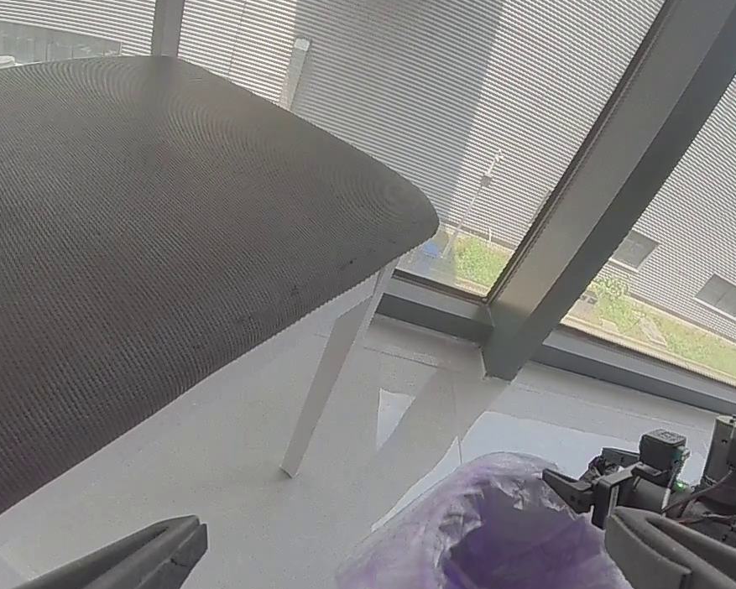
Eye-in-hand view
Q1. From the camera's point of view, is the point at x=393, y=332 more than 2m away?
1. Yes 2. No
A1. 2.

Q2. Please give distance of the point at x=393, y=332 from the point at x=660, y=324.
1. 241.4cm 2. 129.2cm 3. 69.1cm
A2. 3.

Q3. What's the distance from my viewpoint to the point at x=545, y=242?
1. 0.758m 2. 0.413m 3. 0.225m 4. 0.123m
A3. 1.

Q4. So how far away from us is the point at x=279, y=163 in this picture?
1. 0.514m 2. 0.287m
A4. 2.

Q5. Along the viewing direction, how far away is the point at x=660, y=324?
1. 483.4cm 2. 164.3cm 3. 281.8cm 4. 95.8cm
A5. 4.

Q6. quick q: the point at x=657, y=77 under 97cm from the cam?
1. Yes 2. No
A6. 1.

